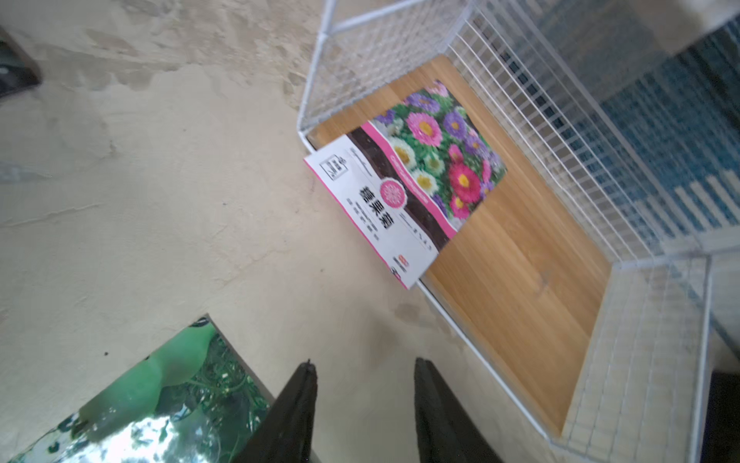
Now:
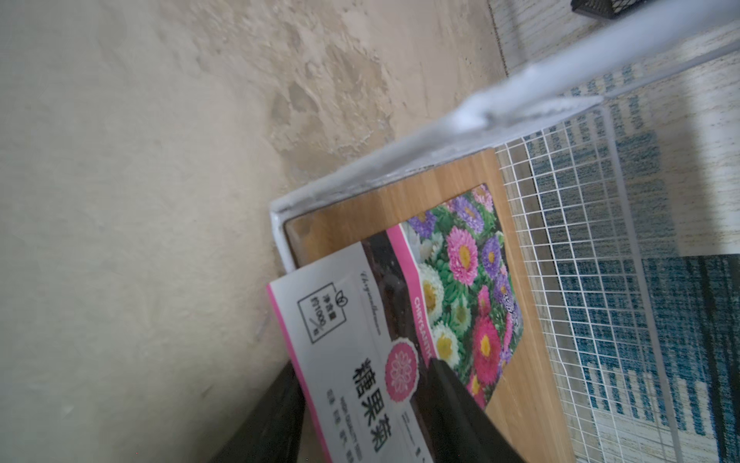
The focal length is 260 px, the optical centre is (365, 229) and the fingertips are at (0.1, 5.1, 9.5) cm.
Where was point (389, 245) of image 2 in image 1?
[363, 132]
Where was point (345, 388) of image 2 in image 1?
[357, 198]
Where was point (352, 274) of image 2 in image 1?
[344, 149]
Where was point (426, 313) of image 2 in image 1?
[403, 164]
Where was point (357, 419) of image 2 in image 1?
[368, 212]
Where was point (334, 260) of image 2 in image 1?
[333, 144]
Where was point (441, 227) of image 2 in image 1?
[399, 115]
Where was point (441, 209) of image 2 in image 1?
[398, 105]
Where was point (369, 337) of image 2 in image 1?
[364, 176]
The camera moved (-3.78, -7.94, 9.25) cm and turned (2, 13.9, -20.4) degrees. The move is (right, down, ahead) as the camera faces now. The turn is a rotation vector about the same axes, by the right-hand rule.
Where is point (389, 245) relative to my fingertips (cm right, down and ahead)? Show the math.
Match in image 1: (363, 132)
Lens distortion: small, but non-square pixels can throw off triangulation
Depth ≈ 12.3 cm
Right of the camera = (x - centre x) * depth / focal length = (389 - 365) * 12.3 / 260 = 1.1 cm
Down from the camera = (y - centre y) * depth / focal length = (245 - 229) * 12.3 / 260 = 0.8 cm
From the fingertips = (right, down, depth) - fingertips = (1.1, 0.8, 12.3) - (0.1, 5.1, 9.5) = (1.0, -4.3, 2.8) cm
Is that point where the fingertips would close? no
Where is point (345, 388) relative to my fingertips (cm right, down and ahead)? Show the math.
Match in image 1: (357, 198)
Lens distortion: small
Corrected for the turn = (357, 198) rotated by (-2, -13.9, 20.4) degrees = (304, 194)
Shift in y = 194 - 388 = -194 px
Pixels from centre = 194 - 229 = -35 px
Depth = (focal length * move down - pixels from centre * move ahead) / shift = (260 * (-7.94) - (-35) * 9.25) / (-194) = (-2064.4 - (-323.75)) / (-194) = -1740.65 / (-194) = 9.0 cm
Right of the camera ≈ -0.7 cm
Down from the camera ≈ 5.1 cm
From the fingertips = (right, down, depth) - fingertips = (-0.7, 5.1, 9.0) - (0.1, 5.1, 9.5) = (-0.8, 0.0, -0.5) cm
Is that point where the fingertips would close? yes
